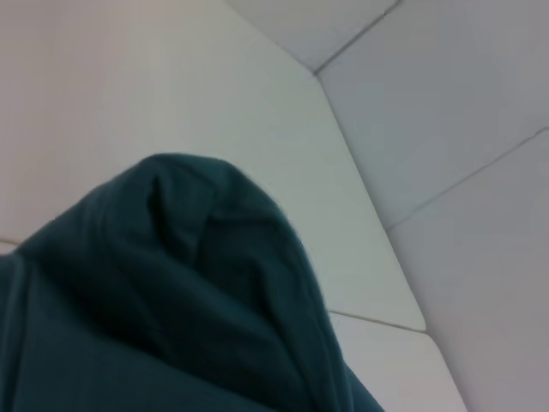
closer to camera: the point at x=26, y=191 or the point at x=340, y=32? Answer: point at x=26, y=191
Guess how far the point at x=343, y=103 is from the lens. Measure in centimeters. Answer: 105
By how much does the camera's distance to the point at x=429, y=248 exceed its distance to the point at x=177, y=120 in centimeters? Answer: 29
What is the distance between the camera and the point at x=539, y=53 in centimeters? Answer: 82
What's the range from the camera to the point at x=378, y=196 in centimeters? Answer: 95
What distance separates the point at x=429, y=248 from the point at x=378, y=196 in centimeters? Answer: 14
